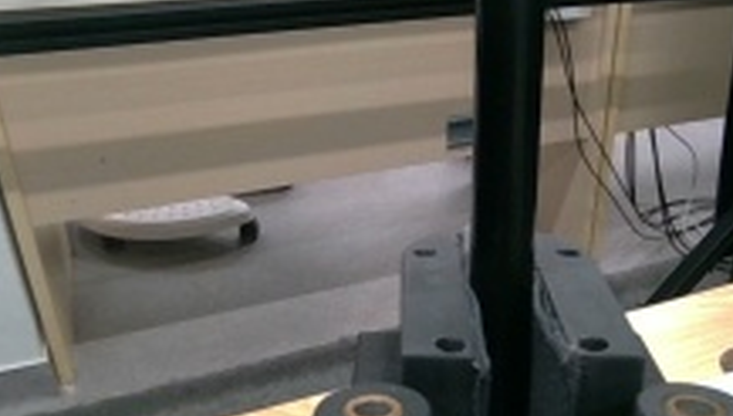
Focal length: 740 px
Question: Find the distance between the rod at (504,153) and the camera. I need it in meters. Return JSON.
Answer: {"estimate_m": 0.09}

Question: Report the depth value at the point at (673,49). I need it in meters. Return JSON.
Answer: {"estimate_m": 1.61}

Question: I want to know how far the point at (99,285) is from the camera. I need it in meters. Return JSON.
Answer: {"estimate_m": 1.75}

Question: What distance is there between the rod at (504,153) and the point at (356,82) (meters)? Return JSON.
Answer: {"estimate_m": 1.32}

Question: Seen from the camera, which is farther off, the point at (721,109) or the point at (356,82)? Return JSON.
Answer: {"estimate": "point at (721,109)"}

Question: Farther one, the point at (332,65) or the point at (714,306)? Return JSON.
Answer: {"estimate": "point at (332,65)"}

